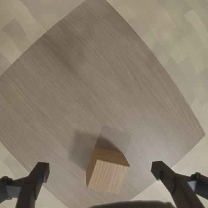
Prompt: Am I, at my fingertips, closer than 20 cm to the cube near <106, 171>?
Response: Yes

